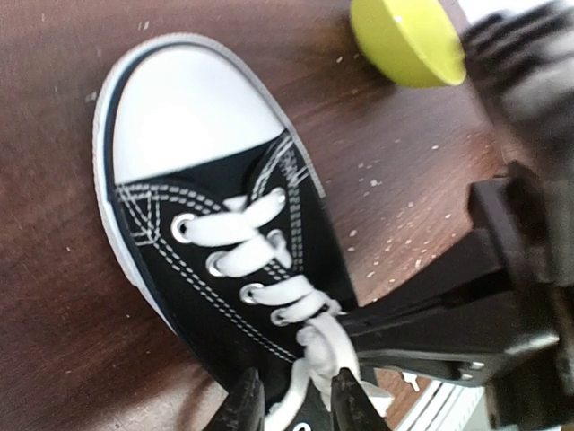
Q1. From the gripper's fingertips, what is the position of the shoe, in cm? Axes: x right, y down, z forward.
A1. (-2.7, -6.3, -0.1)

